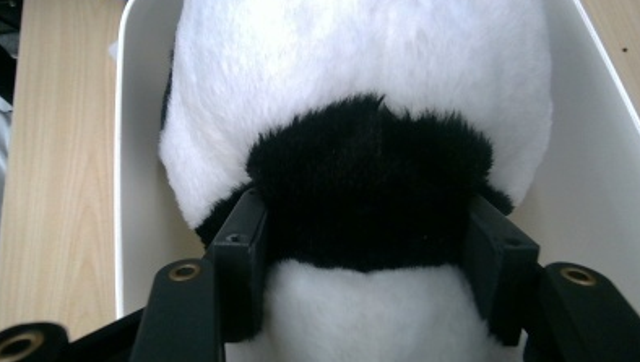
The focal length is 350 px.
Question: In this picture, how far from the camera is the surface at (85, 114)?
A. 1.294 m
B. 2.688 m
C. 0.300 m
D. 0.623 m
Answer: C

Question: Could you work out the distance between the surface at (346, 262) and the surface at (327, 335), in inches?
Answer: 0.6 in.

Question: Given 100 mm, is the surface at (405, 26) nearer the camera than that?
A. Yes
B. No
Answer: A

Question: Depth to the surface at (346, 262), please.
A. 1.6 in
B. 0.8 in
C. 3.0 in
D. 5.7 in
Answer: C

